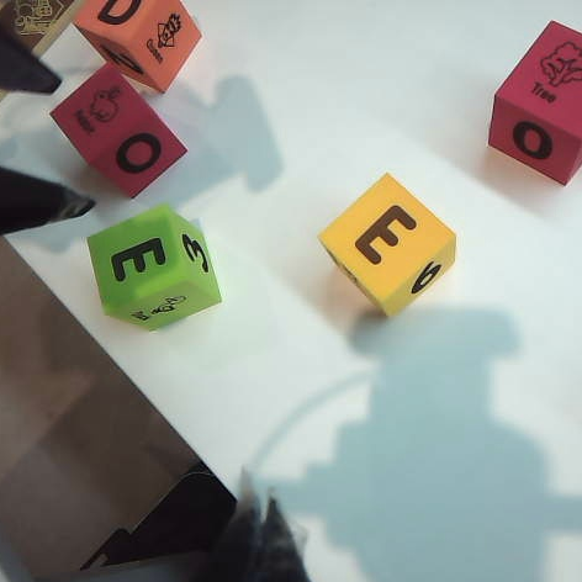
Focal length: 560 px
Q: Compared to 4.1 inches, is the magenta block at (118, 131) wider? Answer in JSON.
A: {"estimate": false}
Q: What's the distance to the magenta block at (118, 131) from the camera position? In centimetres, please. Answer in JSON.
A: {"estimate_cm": 33.8}
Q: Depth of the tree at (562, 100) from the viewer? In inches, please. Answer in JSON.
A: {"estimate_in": 10.9}
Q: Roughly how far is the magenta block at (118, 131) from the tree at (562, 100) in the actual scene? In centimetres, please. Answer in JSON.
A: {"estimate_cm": 24.7}
